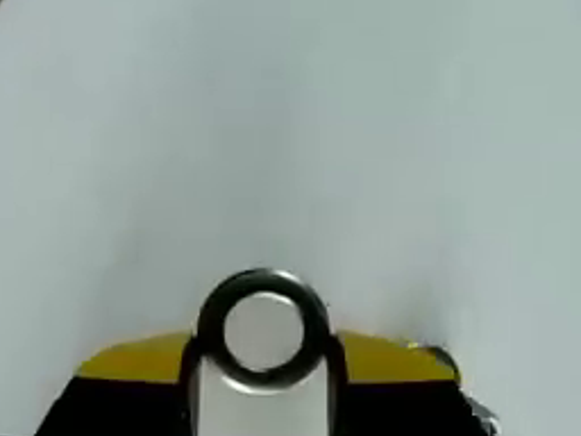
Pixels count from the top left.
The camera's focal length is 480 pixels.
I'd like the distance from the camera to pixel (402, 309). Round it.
Around 18 cm.

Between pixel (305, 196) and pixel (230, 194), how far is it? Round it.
Around 3 cm.

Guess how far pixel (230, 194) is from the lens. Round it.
Around 18 cm.

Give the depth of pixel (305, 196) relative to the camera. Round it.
Around 18 cm.

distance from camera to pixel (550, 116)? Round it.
Around 19 cm.

